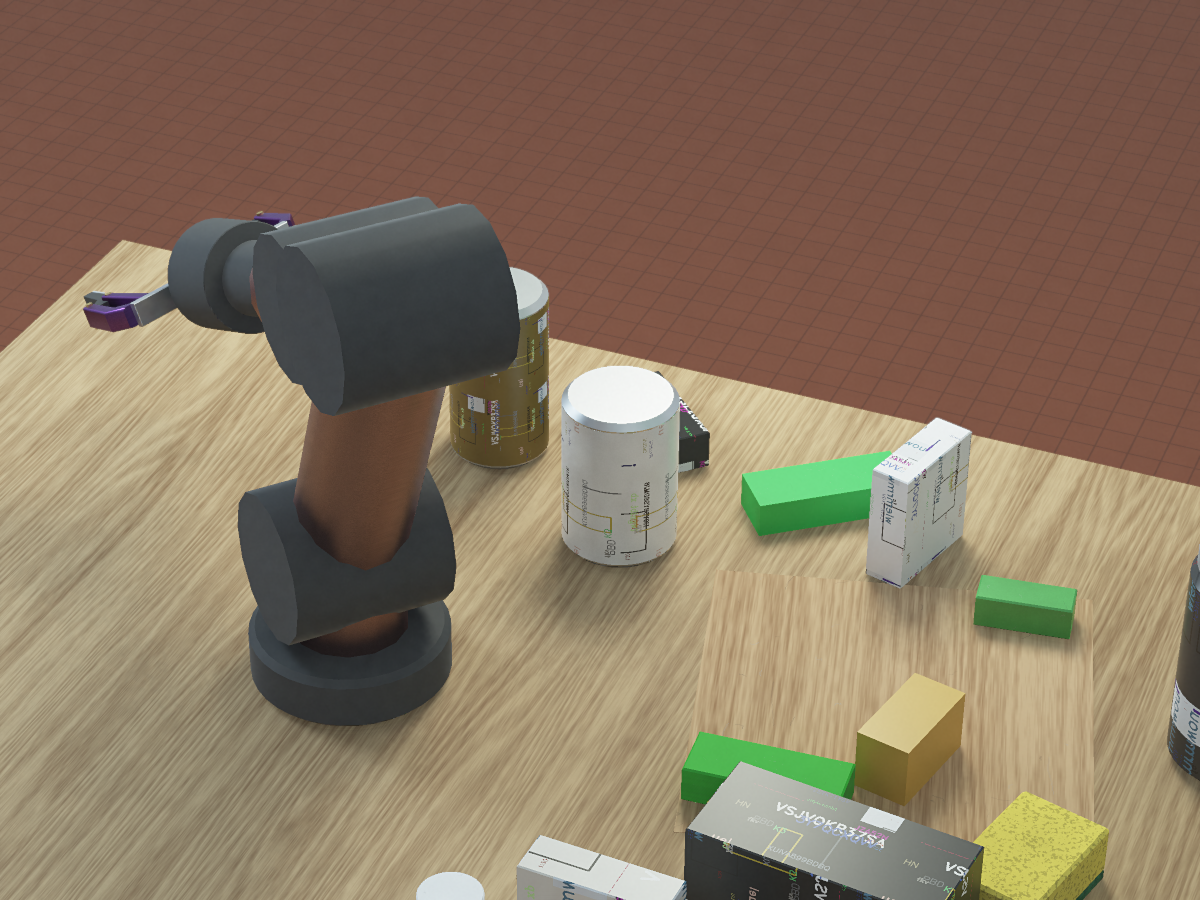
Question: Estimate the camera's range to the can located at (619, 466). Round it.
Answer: 1.9 m.

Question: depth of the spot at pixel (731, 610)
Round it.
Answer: 2.0 m.

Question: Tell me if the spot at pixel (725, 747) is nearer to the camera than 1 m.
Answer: No.

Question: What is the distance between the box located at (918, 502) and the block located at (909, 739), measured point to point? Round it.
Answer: 0.2 m.

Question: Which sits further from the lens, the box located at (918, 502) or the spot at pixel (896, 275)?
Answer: The spot at pixel (896, 275).

